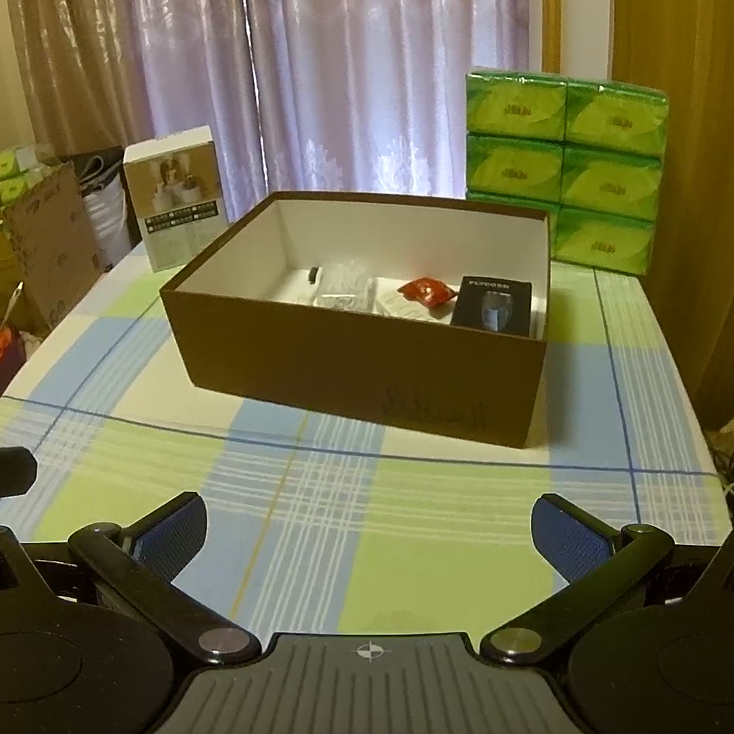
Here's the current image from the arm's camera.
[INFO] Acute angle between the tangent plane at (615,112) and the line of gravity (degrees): 6 deg
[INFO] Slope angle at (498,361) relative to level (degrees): 90 deg
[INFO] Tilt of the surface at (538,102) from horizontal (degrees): 84 deg
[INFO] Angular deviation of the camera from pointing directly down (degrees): 49 deg
